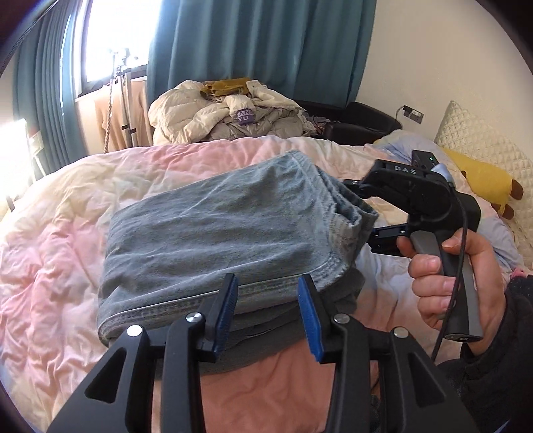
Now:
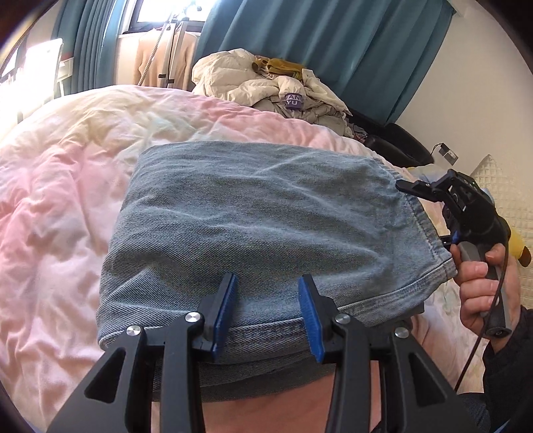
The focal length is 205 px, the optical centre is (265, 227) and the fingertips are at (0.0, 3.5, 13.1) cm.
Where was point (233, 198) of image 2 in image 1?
[165, 236]
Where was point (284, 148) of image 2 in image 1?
[207, 182]
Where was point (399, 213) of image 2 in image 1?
[307, 193]
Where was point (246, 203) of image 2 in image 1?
[173, 237]
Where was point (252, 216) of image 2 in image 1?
[177, 244]
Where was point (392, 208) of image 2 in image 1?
[301, 193]
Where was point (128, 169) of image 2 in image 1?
[106, 231]
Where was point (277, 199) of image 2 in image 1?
[194, 227]
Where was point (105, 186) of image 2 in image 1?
[94, 247]
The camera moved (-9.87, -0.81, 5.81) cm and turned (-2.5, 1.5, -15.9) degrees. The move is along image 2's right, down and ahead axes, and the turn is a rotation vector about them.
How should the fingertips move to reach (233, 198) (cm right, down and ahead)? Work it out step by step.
In image 1: (165, 236)
Lens distortion: too large to triangulate
Estimated depth: about 16.0 cm
Right of the camera = (x - centre x) * depth / focal length = (233 - 265) * 16.0 / 205 = -2.5 cm
Down from the camera = (y - centre y) * depth / focal length = (198 - 227) * 16.0 / 205 = -2.3 cm
From the fingertips = (right, down, depth) - fingertips = (-2.5, -2.3, 16.0) - (0.0, 3.5, 13.1) = (-2.5, -5.8, 2.9) cm
If I closed now, would that point be between the fingertips? no
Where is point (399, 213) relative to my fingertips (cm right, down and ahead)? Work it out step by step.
In image 1: (307, 193)
Lens distortion: too large to triangulate
Estimated depth: about 21.1 cm
Right of the camera: about 16.4 cm
Down from the camera: about -1.8 cm
From the fingertips = (right, down, depth) - fingertips = (16.4, -1.8, 21.1) - (0.0, 3.5, 13.1) = (16.4, -5.3, 8.0) cm
If I closed now, would that point be between the fingertips? no
